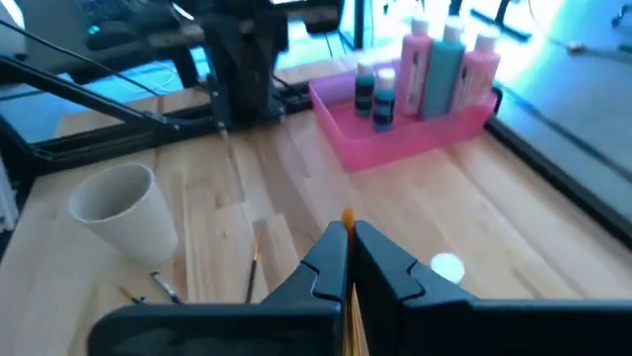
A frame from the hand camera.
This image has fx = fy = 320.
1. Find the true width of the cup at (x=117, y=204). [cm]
The cup at (x=117, y=204): about 8.1 cm.
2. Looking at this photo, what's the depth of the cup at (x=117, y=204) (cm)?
Its depth is about 36.2 cm.
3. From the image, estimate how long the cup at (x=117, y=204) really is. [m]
around 0.120 m
